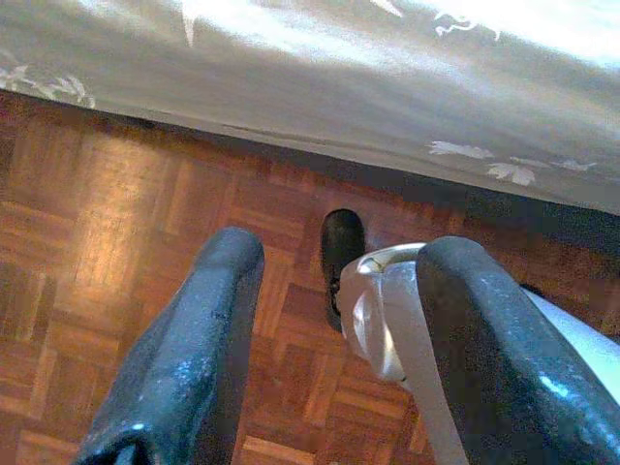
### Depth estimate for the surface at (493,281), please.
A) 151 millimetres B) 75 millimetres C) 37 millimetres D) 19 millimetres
B

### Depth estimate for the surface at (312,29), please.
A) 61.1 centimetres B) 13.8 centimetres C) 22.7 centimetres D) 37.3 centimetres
C

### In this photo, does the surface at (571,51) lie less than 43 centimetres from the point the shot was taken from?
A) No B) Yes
B

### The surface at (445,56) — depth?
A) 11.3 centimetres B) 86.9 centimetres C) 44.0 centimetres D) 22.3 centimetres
D

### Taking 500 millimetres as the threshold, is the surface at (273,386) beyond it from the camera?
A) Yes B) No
A

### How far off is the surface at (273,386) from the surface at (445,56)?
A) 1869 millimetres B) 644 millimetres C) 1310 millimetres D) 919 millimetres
B

